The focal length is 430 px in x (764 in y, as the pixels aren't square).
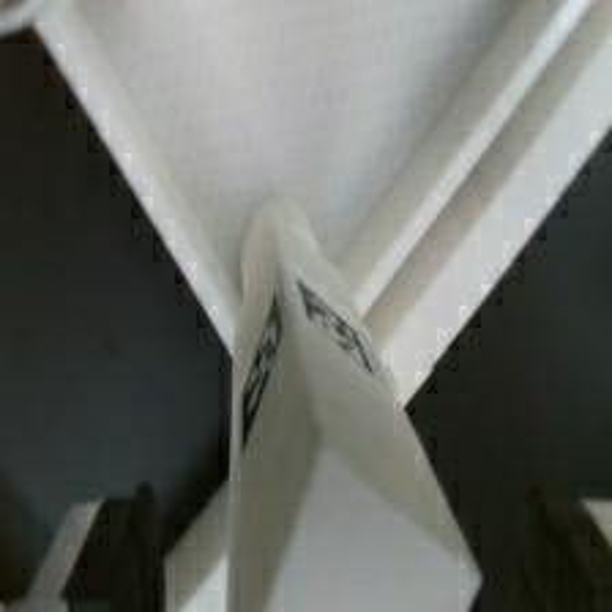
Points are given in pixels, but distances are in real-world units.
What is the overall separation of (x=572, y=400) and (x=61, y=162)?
0.277m

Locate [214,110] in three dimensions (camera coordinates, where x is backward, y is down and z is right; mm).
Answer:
(-177, -44, -39)

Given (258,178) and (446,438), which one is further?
(446,438)

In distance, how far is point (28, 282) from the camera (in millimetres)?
180

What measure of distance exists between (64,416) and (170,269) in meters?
0.062

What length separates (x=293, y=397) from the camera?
0.078m

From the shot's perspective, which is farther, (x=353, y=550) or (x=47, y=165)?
(x=47, y=165)

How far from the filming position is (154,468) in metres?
0.211

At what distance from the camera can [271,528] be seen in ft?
0.230

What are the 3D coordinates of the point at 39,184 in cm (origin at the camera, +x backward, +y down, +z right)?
(-17.2, -2.6, -10.8)

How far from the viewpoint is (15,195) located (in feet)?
0.562

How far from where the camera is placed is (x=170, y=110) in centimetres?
17.4

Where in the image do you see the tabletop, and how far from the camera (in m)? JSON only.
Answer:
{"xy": [301, 110], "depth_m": 0.185}

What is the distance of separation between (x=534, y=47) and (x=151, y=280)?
16.9 cm

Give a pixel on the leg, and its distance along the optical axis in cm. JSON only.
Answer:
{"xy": [329, 465], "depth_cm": 6.1}

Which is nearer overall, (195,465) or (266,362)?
(266,362)

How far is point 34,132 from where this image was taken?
0.168 meters

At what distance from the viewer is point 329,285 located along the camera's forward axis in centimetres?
14.3
